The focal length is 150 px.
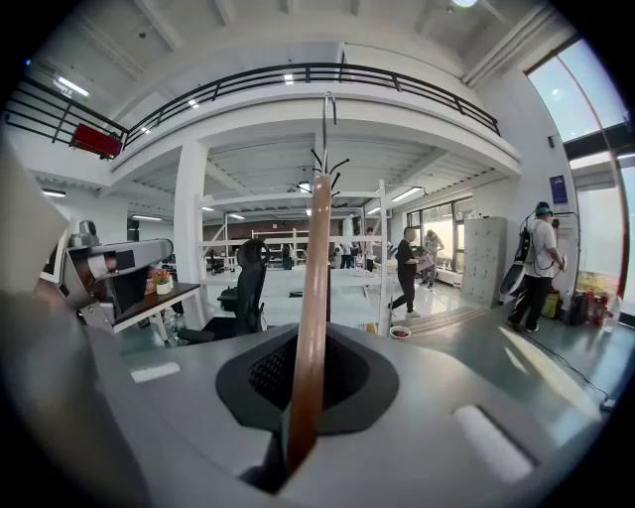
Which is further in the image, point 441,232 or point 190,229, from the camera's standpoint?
point 441,232

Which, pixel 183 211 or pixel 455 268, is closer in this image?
pixel 183 211

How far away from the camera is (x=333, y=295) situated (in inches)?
81.45

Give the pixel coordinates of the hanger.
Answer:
(313, 299)

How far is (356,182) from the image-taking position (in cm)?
337.3

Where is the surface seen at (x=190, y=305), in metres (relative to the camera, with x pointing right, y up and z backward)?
(-1.301, -0.572, -1.226)

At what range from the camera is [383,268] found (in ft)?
4.55

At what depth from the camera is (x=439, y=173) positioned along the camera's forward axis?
2.56 metres

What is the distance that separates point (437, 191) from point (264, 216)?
5477 mm

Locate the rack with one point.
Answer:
(334, 164)

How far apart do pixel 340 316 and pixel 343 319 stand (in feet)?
0.27

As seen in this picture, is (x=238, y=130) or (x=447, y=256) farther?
(x=447, y=256)

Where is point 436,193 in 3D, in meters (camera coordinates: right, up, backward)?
(3.541, 1.665, -3.659)

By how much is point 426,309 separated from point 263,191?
4621mm

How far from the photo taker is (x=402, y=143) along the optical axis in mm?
1825

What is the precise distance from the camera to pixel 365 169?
9.140ft

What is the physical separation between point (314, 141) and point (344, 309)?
7.568ft

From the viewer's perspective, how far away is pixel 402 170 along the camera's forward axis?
2.69 m

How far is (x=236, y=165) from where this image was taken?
2.37 metres
